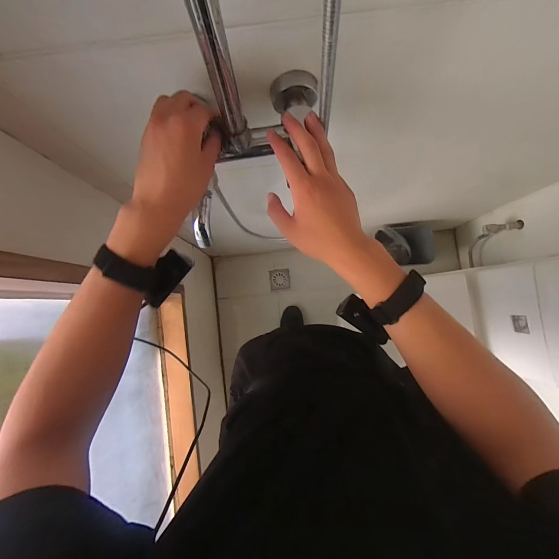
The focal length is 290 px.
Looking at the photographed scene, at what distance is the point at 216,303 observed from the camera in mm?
1427

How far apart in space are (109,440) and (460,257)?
1530 millimetres

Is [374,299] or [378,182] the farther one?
[378,182]

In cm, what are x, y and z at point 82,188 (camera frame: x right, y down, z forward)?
(-36.9, -17.0, 54.6)

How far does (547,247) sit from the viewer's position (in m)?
0.965

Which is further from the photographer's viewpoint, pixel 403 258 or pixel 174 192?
pixel 403 258

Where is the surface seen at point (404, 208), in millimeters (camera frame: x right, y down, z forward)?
(603, -344, 1413)

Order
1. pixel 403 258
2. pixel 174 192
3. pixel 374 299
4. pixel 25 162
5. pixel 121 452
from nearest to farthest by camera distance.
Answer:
pixel 174 192
pixel 374 299
pixel 25 162
pixel 121 452
pixel 403 258

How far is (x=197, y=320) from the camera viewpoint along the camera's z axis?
1125mm

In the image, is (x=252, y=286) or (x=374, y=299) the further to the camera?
(x=252, y=286)

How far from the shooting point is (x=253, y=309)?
4.771ft

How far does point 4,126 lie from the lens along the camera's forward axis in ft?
1.316

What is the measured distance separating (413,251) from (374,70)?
0.706 m

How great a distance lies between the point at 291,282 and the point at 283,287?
4.3cm

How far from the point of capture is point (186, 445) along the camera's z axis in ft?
2.982

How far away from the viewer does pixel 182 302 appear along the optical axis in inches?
38.63

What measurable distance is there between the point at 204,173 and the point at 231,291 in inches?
45.25

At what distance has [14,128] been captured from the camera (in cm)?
41.2

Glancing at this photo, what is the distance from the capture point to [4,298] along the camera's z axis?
0.451m

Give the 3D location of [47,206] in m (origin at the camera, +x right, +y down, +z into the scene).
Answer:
(-0.379, -0.120, 0.478)

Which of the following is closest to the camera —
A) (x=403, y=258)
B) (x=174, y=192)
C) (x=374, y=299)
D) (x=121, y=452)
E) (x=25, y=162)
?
(x=174, y=192)

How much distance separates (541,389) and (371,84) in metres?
1.233

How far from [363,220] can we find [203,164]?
4.345ft
